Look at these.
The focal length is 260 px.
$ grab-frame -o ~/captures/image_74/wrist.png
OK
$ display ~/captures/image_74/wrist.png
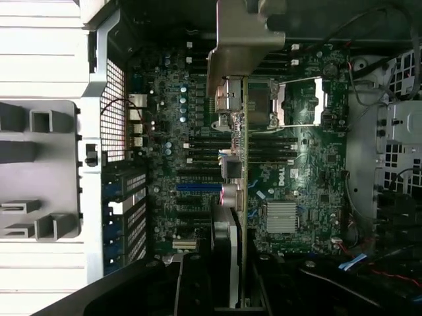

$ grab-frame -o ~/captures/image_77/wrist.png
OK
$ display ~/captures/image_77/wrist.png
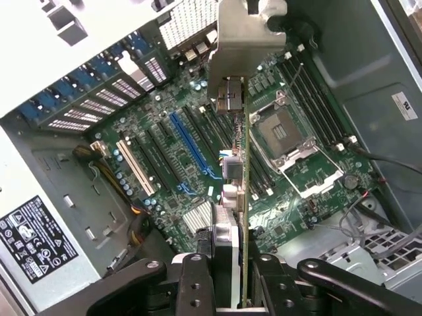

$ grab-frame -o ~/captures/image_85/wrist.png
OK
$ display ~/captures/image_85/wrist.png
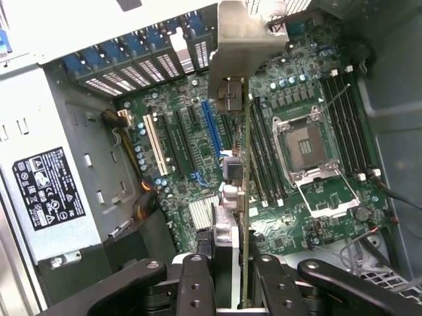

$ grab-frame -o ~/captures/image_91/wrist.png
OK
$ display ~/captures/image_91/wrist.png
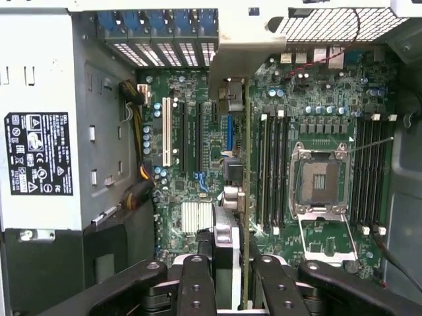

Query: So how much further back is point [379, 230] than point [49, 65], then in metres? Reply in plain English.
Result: Point [379, 230] sits 0.137 m further back.
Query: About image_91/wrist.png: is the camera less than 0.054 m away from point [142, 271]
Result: Nope.
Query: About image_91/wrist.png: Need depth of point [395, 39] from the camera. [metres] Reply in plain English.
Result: Roughly 0.260 m.
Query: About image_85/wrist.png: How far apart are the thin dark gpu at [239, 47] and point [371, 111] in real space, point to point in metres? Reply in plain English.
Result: Just about 0.330 m.
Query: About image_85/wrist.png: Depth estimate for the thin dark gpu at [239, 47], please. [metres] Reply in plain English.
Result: Around 0.090 m.
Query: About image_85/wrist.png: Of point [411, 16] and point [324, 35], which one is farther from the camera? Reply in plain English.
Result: Point [324, 35] is further.
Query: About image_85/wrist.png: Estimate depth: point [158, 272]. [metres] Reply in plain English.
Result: Somewhere near 0.096 m.
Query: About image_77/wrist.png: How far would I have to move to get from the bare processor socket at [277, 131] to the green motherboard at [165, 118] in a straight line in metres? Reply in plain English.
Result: It comes to 0.158 m.
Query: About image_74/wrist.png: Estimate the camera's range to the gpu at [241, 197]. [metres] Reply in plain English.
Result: I'd say 0.134 m.
